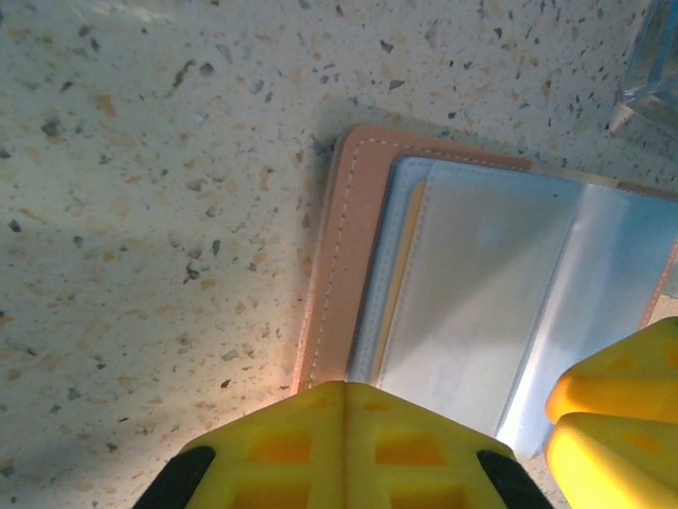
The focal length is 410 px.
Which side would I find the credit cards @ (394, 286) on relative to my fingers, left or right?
Right.
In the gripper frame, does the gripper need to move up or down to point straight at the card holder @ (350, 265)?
Up.
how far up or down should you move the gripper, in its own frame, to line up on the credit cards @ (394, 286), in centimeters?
2.3 cm up.
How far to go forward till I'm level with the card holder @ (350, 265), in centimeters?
1.1 cm.
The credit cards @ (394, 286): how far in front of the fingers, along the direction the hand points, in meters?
0.013 m.
